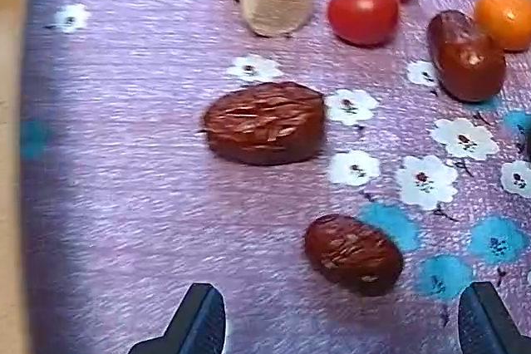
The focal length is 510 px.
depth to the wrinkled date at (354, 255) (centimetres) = 15.3
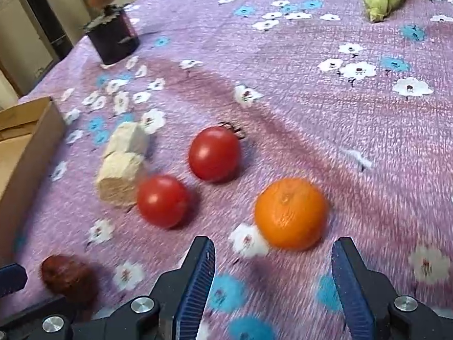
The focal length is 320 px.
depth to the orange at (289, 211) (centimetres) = 13.5
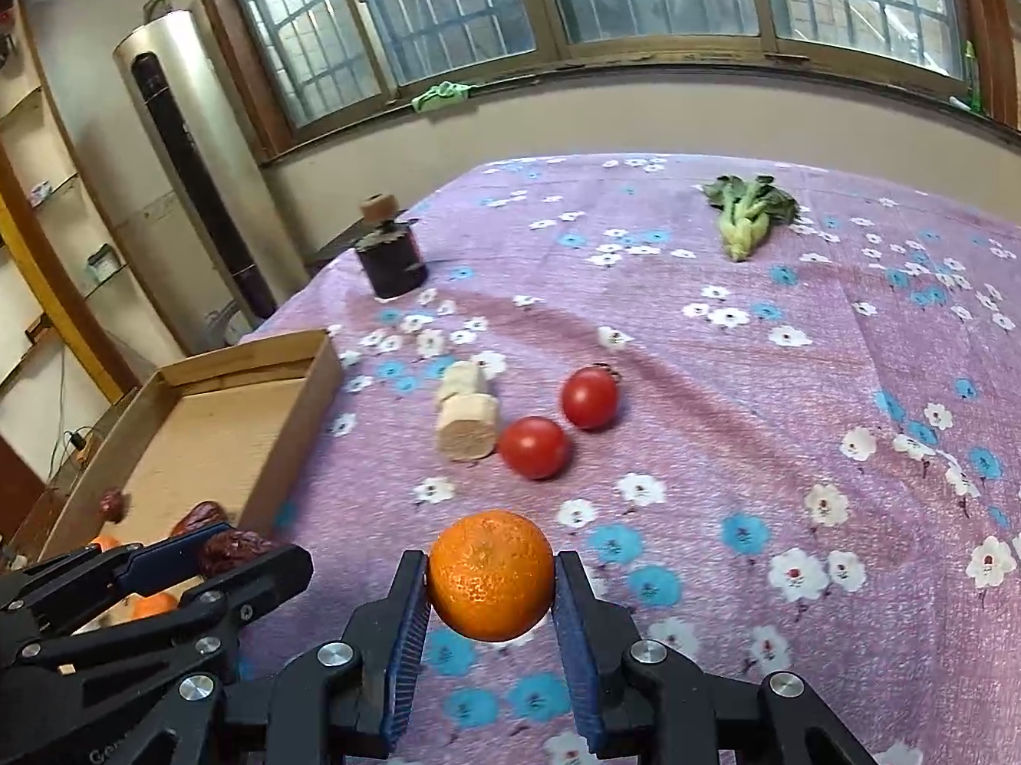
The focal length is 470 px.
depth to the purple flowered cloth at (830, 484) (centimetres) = 16.6
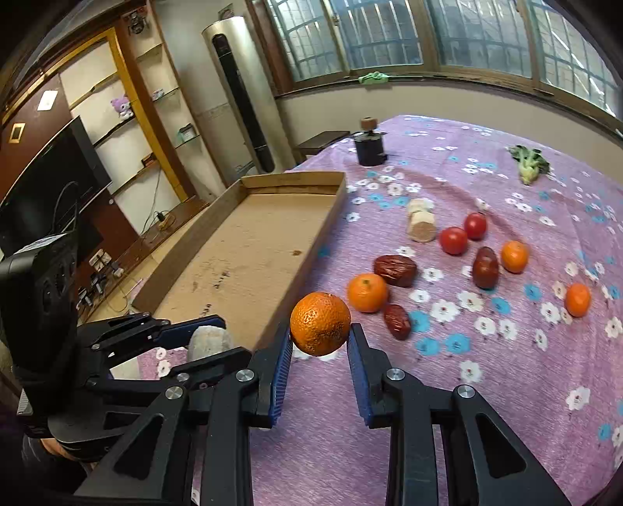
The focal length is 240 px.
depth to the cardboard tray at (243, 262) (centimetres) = 29.6
